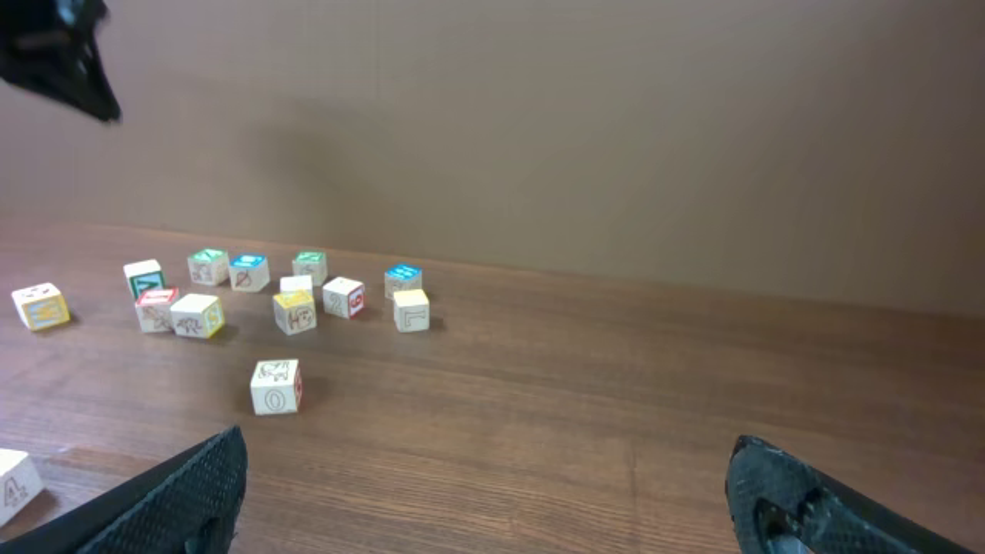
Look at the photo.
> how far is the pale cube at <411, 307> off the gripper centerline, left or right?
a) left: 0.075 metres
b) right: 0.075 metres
a
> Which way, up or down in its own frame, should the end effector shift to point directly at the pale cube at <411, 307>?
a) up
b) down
b
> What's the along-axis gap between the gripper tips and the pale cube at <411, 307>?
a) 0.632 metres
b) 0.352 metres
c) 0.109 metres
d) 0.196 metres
b
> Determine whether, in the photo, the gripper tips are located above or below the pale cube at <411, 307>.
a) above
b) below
b
